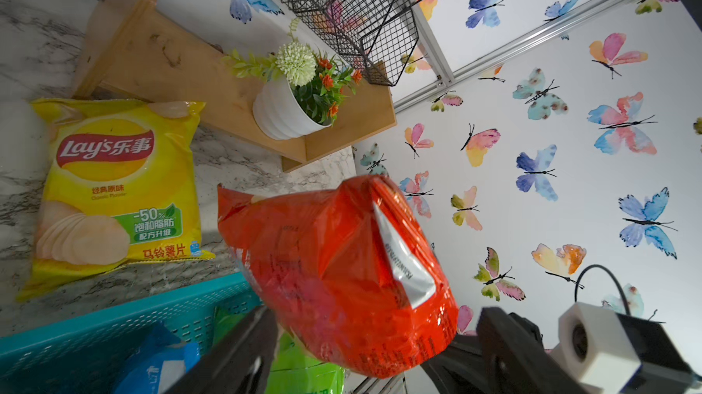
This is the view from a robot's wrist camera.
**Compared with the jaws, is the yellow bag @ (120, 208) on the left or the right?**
left

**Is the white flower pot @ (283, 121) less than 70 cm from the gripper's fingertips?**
yes

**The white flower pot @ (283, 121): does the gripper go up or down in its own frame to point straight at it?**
down

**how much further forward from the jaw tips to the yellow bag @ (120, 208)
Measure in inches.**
6.6 in

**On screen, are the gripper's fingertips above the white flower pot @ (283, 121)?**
no

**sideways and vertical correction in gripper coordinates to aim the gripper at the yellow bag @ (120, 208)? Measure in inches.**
left by 10.7 in / down by 2.8 in

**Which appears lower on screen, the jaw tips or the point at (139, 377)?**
the point at (139, 377)

